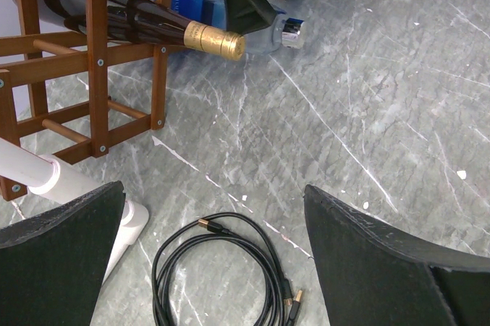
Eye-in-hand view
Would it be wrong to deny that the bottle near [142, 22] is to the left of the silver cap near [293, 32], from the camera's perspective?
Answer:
yes
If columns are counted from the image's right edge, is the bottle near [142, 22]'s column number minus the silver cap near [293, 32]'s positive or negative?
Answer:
positive
